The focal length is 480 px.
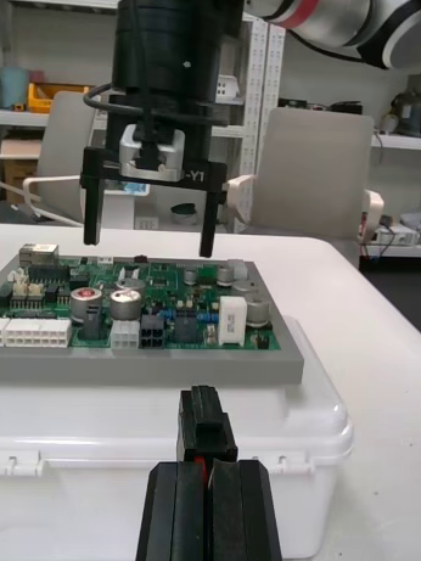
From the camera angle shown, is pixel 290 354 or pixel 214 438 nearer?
pixel 214 438

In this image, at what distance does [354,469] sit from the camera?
15.46 inches

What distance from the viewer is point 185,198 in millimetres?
2770

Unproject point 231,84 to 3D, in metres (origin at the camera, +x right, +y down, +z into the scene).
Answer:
(0.114, -1.046, 2.497)

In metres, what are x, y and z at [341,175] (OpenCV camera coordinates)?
(0.528, -0.424, 1.901)

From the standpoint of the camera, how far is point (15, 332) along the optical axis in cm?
24.8

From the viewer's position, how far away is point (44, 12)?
2514mm

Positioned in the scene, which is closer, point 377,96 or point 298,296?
point 298,296

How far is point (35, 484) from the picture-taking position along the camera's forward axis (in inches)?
10.88

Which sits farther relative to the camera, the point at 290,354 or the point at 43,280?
the point at 43,280

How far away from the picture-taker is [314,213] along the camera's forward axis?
76.31 inches

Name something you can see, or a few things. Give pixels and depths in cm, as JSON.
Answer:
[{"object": "harness plug", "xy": [207, 433], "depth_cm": 12.3}]

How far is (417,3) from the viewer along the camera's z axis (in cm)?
43.3

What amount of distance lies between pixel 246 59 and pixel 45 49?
3.652 ft

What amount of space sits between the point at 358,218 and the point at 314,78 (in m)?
1.345

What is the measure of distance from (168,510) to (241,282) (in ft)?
0.790

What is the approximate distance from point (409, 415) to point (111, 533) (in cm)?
30.8

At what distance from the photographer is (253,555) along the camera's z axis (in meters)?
0.086
